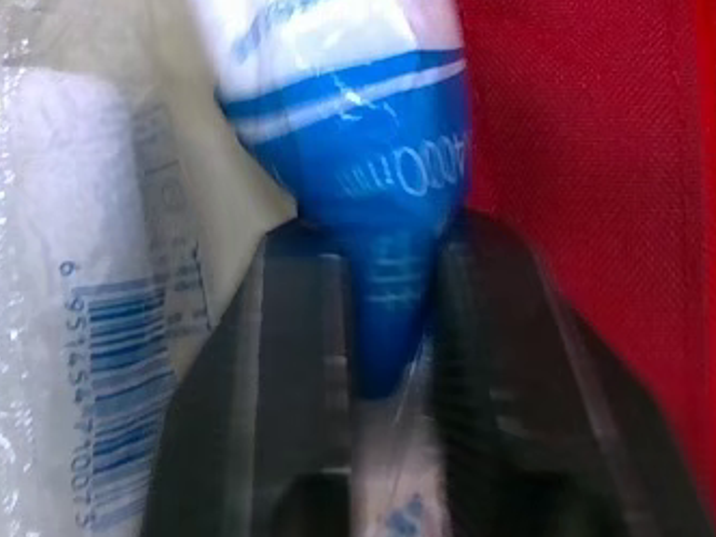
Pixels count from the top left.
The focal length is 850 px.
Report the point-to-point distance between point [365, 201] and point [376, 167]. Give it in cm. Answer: 0.4 centimeters
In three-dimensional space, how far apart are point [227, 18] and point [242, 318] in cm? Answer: 3.2 centimeters
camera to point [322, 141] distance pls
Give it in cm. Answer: 8.1 centimeters
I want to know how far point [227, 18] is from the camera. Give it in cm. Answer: 8.4 centimeters
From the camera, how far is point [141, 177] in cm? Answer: 10.0 centimeters
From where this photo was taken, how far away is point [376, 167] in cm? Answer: 8.0 centimeters
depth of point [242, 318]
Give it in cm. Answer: 7.4 centimeters
